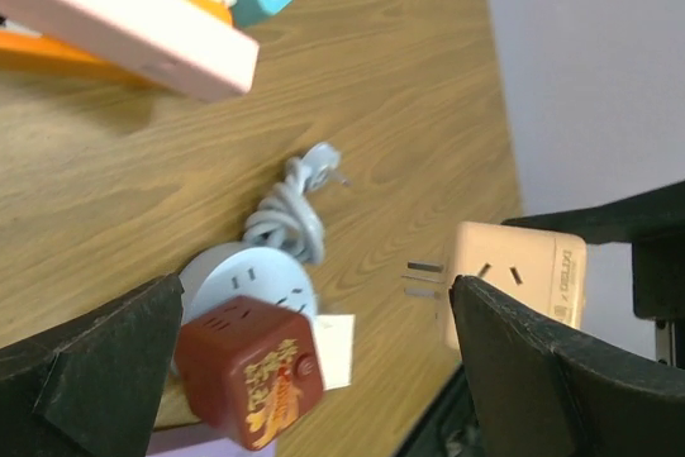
Input: How far is the red cube socket from me, looking through this camera?
Options: 232 mm | 149 mm
Output: 232 mm
Input: Exceeds 33 mm in width: the red cube socket?
Options: Yes | No
Output: Yes
